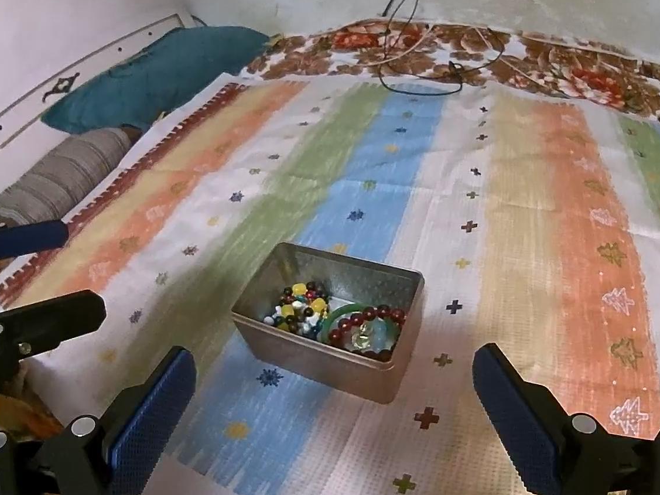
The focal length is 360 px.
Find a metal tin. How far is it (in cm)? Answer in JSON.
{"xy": [355, 280], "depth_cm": 32.8}
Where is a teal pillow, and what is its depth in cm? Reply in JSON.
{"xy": [176, 65], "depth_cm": 81.9}
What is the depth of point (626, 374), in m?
0.242
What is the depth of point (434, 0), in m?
0.818
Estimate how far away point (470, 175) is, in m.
0.466
